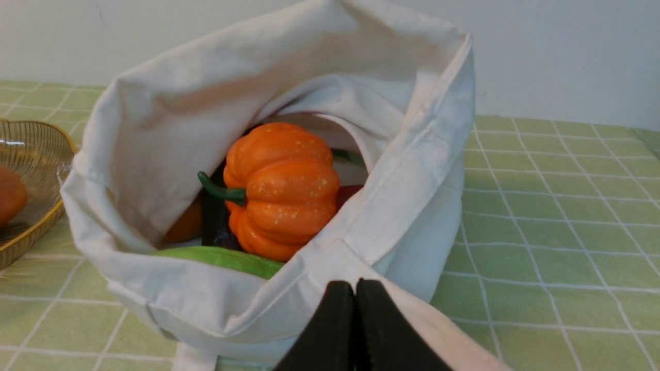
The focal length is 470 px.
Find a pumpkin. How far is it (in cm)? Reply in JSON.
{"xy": [280, 176], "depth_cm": 26.3}
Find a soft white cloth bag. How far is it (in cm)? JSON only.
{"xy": [175, 116], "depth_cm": 28.5}
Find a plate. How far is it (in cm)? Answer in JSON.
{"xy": [37, 147], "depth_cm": 43.7}
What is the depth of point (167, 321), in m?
0.189
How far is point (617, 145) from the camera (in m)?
0.509
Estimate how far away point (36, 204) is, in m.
0.409
